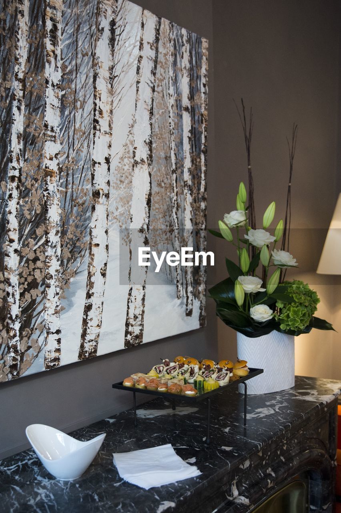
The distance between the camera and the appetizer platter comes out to 7.1ft.
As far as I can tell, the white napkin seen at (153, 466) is 6.2ft from the camera.
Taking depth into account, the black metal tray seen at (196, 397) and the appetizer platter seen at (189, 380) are 0.6ft apart.
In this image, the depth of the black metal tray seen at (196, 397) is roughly 6.5ft.
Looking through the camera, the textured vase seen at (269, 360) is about 8.1ft away.
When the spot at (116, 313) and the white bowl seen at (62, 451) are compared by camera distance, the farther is the spot at (116, 313).
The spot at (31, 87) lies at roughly 6.4ft from the camera.
